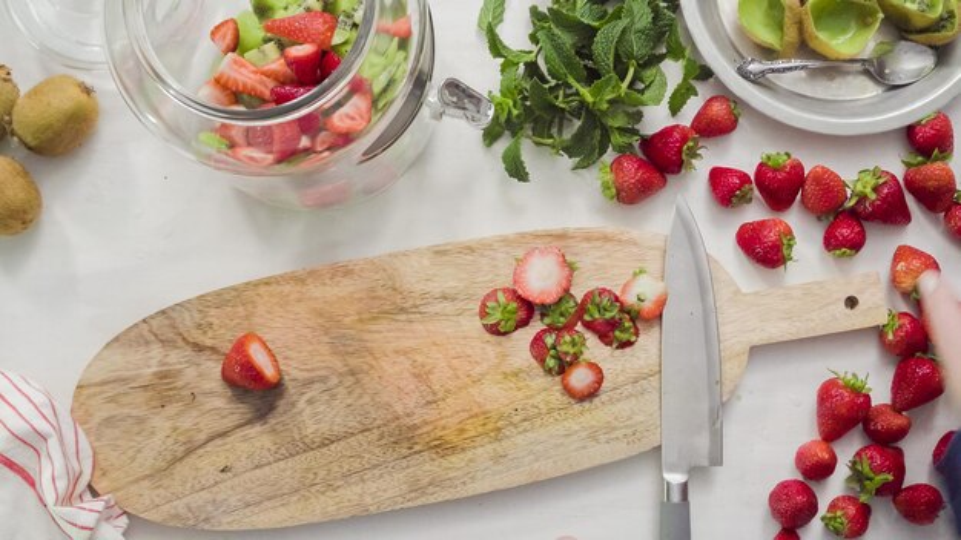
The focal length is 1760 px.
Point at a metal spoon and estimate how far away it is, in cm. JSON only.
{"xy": [878, 66], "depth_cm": 121.3}
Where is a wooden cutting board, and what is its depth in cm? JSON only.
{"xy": [393, 382], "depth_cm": 119.0}
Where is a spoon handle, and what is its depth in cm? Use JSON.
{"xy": [788, 66], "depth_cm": 120.3}
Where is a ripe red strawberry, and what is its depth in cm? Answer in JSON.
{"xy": [304, 28], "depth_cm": 110.1}
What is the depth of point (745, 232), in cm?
121.3
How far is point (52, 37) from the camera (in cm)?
122.7
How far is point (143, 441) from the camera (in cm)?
119.0
